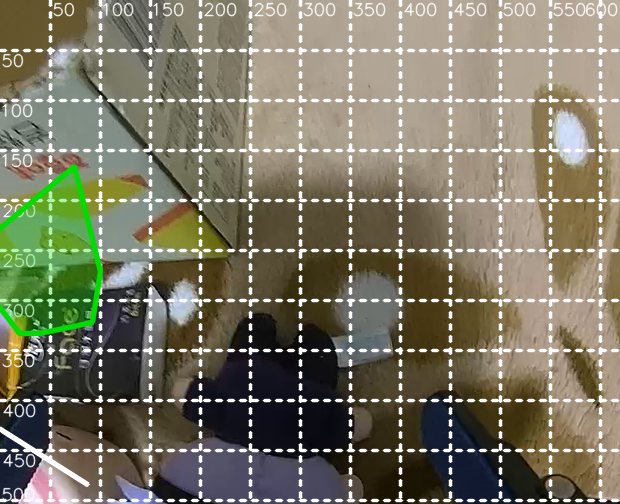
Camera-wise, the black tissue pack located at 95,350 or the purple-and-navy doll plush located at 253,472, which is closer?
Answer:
purple-and-navy doll plush
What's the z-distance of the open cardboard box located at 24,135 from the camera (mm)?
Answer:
84
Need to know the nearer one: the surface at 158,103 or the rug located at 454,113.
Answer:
surface at 158,103
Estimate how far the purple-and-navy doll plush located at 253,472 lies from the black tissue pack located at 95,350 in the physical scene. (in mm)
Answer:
80
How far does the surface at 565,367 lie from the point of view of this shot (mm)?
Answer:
148
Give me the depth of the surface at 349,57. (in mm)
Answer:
206
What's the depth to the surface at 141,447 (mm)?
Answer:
162
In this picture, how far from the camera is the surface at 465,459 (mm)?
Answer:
87
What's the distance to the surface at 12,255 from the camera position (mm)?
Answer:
166
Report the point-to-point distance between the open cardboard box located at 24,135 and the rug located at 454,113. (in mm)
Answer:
171
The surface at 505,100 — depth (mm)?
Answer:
187
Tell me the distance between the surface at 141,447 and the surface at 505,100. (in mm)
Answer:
224
